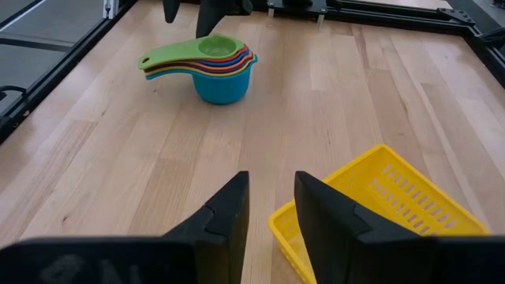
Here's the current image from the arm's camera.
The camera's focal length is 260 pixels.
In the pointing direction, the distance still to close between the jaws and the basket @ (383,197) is fourteen centimetres.
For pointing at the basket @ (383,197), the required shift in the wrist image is down.
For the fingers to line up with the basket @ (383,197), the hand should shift thirteen centimetres right.
